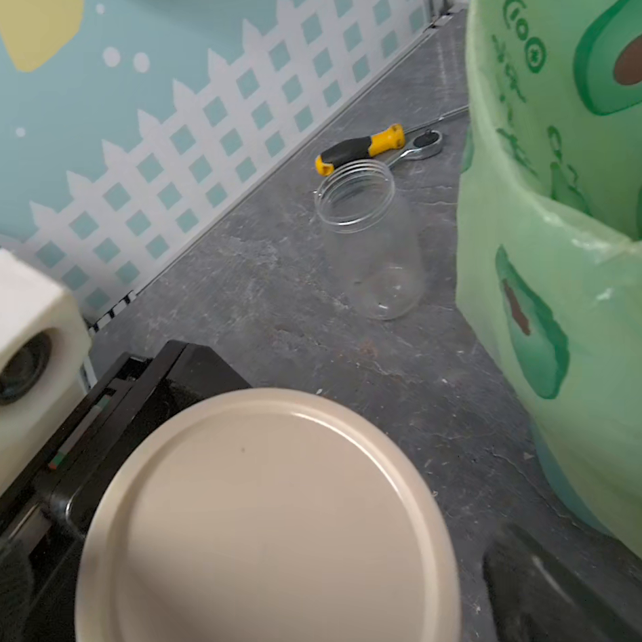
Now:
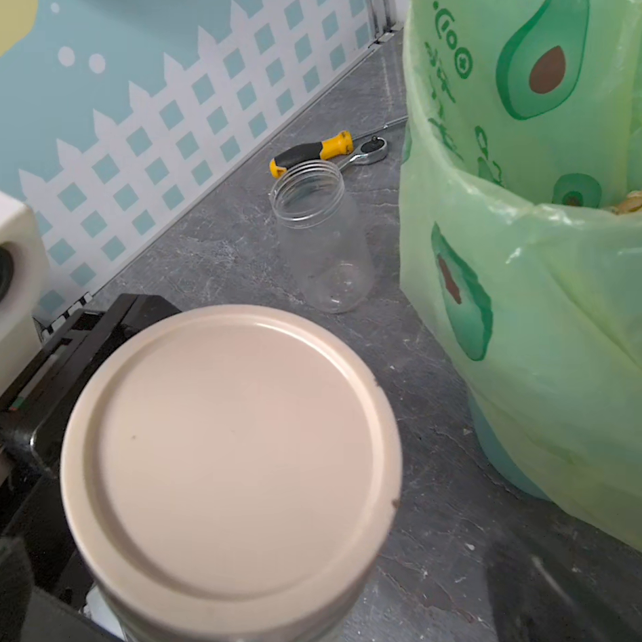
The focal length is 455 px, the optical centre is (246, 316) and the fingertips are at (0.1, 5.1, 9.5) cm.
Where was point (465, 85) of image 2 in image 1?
[537, 81]
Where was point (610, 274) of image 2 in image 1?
out of view
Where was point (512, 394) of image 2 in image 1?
[589, 441]
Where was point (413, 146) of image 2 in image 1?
[475, 155]
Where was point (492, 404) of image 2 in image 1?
[563, 445]
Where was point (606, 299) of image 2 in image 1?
out of view
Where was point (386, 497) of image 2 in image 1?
[445, 605]
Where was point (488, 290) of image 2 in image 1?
[565, 329]
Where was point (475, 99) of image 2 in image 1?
[548, 96]
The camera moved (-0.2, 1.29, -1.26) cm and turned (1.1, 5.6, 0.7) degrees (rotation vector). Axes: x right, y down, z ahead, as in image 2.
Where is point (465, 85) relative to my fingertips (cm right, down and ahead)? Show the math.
Same point in image 1: (537, 81)
Lens distortion: small, but non-square pixels can throw off triangulation
Depth ~ 23.3 cm
Right of the camera ~ 11.2 cm
Down from the camera ~ -11.0 cm
Offset = (right, down, depth) - fingertips = (11.2, -11.0, 23.3) - (0.1, 5.1, 9.5) = (11.1, -16.1, 13.8) cm
If I closed now, would that point be between the fingertips? no
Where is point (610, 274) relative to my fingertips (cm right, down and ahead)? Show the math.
Same point in image 1: out of view, so can't triangulate
Depth ~ 11.7 cm
Right of the camera = (x - centre x) * depth / focal length = (610 - 246) * 11.7 / 455 = 9.4 cm
Down from the camera = (y - centre y) * depth / focal length = (274 - 316) * 11.7 / 455 = -1.1 cm
Offset = (right, down, depth) - fingertips = (9.4, -1.1, 11.7) - (0.1, 5.1, 9.5) = (9.3, -6.2, 2.2) cm
If I closed now, would that point be between the fingertips? no
